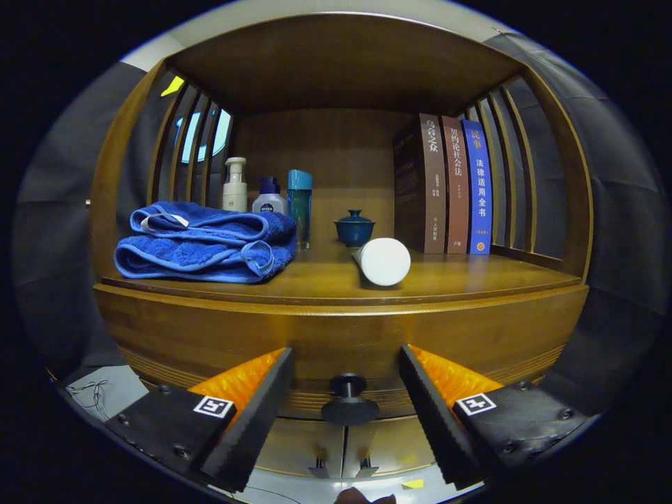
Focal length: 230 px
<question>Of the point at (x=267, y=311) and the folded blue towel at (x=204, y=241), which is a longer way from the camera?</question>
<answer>The folded blue towel at (x=204, y=241), I'd say.</answer>
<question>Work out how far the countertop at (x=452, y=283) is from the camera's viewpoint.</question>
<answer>Roughly 6.6 inches.</answer>
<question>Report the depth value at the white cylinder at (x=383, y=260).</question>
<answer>Roughly 6.4 inches.</answer>
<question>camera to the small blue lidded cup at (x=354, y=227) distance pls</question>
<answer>About 14.7 inches from the camera.</answer>
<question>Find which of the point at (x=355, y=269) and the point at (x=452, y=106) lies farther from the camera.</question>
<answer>The point at (x=452, y=106), I'd say.</answer>
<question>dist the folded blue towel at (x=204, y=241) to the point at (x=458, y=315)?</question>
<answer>My estimate is 8.1 inches.</answer>
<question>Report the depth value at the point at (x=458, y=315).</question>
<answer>5.0 inches or so.</answer>
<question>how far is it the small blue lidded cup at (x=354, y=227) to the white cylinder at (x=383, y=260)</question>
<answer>It comes to 8.6 inches.</answer>
